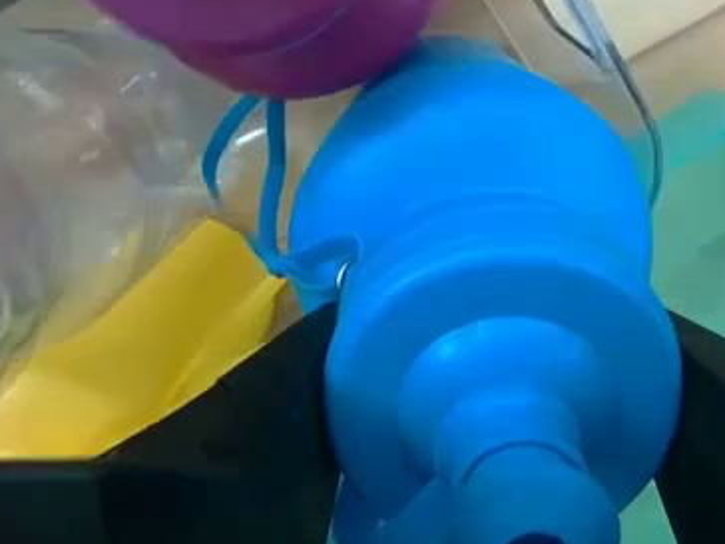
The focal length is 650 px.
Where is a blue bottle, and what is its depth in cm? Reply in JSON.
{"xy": [502, 379], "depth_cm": 7.3}
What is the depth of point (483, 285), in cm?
7.6
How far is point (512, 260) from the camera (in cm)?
7.5
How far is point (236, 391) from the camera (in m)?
0.072
